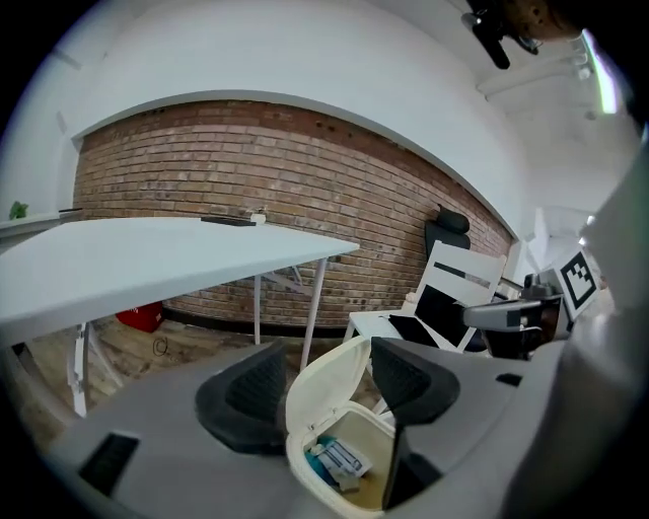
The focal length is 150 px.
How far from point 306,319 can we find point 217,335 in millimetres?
607

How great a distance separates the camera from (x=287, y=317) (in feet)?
3.171

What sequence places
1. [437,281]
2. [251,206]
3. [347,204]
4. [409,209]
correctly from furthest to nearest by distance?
[409,209]
[347,204]
[251,206]
[437,281]

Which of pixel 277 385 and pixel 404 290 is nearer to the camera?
pixel 277 385

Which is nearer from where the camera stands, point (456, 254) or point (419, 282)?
point (456, 254)

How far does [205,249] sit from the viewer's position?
169 millimetres

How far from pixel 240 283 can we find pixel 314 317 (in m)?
0.517

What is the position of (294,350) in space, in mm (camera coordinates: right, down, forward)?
(-206, 562, 888)

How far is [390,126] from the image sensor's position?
0.649 metres

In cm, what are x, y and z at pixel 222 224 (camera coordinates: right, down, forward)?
(-31.1, -11.3, 39.9)

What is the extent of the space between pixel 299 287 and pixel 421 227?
97.0 centimetres

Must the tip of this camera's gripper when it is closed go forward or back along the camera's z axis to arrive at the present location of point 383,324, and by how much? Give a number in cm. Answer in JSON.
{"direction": "forward", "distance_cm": 50.9}

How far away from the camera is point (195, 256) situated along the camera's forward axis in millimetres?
140

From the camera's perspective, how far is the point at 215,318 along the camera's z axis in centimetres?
84.3

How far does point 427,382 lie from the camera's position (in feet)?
0.140

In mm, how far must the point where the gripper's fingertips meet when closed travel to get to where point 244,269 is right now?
126

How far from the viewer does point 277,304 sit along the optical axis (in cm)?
92.6

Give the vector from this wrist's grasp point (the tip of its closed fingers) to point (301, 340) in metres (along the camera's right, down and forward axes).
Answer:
(-0.182, 0.488, 0.879)

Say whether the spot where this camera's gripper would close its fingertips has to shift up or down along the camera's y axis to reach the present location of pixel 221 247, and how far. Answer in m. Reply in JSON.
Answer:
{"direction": "up", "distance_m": 0.074}

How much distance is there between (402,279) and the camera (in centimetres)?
109.7

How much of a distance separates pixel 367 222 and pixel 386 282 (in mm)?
463

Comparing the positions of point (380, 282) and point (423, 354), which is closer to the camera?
point (423, 354)

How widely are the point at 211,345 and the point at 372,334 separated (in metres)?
0.919

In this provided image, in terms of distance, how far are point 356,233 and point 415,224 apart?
47.1 centimetres

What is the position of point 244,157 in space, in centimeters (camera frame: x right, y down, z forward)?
(-43.5, -55.8, 66.3)

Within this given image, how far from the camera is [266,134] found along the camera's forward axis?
2.131 feet

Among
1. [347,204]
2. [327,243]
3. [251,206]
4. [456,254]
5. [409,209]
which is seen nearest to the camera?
[327,243]
